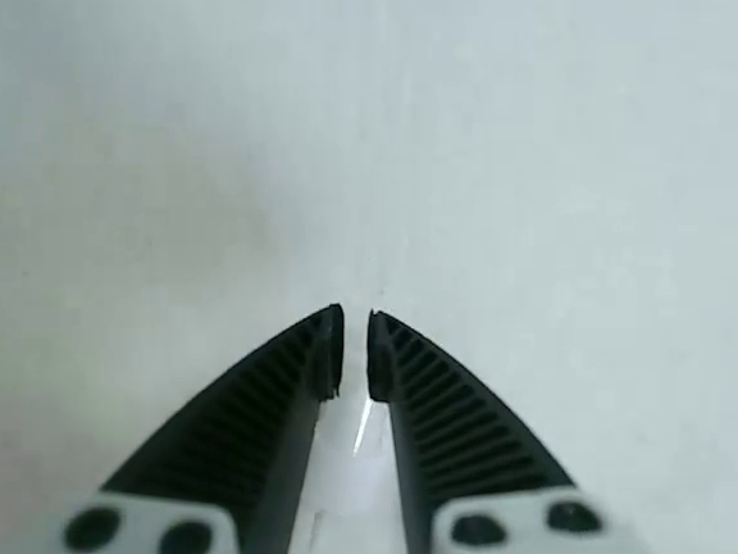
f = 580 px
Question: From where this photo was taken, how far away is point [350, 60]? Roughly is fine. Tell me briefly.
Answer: That's 0.15 meters.

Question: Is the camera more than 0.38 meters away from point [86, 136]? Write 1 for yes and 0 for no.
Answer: 0

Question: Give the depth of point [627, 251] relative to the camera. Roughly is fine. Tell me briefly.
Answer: Roughly 0.16 meters.

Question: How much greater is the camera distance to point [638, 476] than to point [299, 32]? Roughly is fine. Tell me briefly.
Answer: 0.02 meters farther.

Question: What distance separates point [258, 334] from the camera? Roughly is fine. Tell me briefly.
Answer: 0.17 meters from the camera.

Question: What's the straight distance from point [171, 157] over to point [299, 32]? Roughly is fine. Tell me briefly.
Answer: Somewhere around 0.05 meters.

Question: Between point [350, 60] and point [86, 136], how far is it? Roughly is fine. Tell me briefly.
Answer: Estimated: 0.07 meters.

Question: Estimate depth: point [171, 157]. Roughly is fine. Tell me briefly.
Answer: Roughly 0.16 meters.

